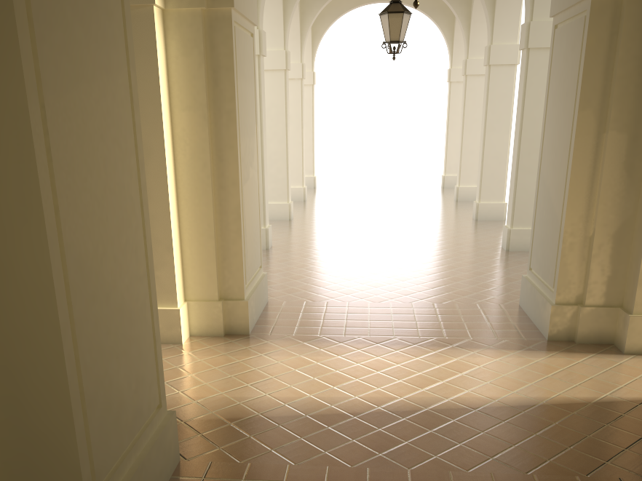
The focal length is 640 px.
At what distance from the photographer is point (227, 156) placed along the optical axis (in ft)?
24.0

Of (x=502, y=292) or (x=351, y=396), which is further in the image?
(x=502, y=292)

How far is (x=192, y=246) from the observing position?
24.4 ft

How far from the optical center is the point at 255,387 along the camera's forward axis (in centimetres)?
606

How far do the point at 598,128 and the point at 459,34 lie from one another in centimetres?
1674

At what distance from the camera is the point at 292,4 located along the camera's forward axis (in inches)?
619

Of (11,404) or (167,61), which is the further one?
(167,61)

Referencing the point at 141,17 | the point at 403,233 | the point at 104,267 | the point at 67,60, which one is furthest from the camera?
the point at 403,233

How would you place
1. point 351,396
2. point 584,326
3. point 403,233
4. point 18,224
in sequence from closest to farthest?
1. point 18,224
2. point 351,396
3. point 584,326
4. point 403,233

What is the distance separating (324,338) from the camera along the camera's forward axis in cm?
750

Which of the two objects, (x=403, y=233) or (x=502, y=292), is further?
(x=403, y=233)

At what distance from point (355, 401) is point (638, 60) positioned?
4406 mm

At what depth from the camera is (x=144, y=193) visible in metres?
4.23

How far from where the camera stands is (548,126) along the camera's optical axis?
8082mm

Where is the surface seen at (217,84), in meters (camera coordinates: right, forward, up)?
(-1.12, 7.19, 1.67)

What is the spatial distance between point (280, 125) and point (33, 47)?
13.4 metres

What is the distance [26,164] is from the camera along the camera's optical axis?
2857 mm

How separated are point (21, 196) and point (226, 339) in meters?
4.78

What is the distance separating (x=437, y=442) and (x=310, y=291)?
15.9 ft

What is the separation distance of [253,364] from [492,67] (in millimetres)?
11370

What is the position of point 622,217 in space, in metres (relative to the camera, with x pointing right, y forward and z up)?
(3.22, 7.03, 0.23)

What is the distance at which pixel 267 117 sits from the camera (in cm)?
1616

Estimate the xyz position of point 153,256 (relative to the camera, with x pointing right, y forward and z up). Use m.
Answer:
(-1.88, 7.17, -0.18)
